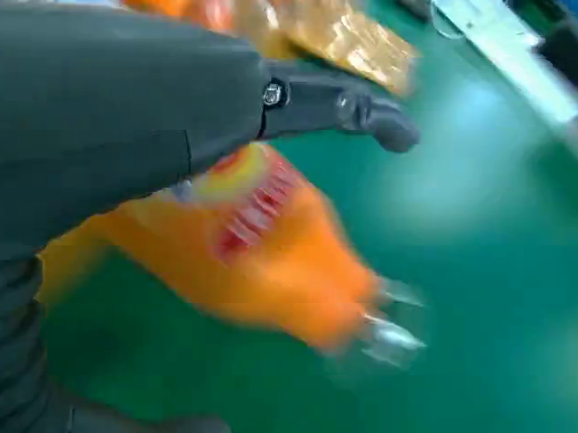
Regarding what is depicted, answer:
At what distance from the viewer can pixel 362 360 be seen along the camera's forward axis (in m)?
0.21

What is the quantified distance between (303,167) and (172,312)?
127 mm

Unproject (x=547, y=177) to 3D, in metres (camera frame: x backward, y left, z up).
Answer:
(-0.438, -0.304, 0.046)

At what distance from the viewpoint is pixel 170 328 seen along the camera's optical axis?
17.0 cm

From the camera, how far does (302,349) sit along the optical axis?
0.635 feet

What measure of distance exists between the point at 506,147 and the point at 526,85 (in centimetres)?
19.6

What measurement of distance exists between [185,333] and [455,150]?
0.994 feet

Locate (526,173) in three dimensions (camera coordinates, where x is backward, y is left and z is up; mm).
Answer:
(-415, -263, 48)

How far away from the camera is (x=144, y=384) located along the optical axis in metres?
0.15

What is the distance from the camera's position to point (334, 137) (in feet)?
0.94

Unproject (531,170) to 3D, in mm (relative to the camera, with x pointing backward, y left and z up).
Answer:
(-426, -276, 52)

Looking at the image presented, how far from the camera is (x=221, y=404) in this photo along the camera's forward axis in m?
0.16

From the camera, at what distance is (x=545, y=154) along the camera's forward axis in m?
0.47

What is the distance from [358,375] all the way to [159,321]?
0.10m

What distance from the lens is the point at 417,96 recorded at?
38.0 centimetres

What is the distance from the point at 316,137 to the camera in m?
0.28

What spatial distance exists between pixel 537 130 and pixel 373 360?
0.45m

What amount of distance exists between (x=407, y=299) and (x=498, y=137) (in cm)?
28.3
